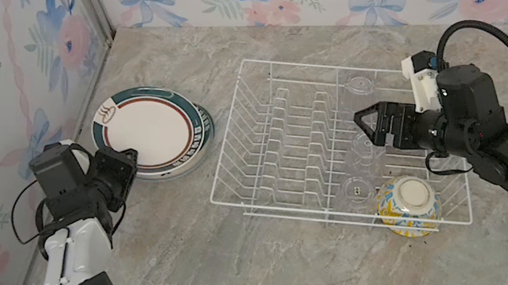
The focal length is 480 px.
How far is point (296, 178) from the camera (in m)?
0.970
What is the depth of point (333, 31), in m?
1.231
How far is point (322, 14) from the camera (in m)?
1.222
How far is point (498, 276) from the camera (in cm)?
85.7
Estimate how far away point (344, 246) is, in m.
0.889
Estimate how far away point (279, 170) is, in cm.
96.7
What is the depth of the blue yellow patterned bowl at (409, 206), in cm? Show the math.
Endpoints: (409, 174), (409, 238)
Real span ≈ 11.3 cm
Span in the image = 238 − 174 = 64 px
Depth = focal length × real span ÷ span in the image = 480 × 11.3 ÷ 64 = 84.8 cm
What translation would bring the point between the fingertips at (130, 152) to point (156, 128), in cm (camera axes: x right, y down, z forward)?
2.6, -3.9, 6.8
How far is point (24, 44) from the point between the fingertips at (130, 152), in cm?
29.9
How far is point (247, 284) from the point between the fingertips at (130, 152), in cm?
31.7
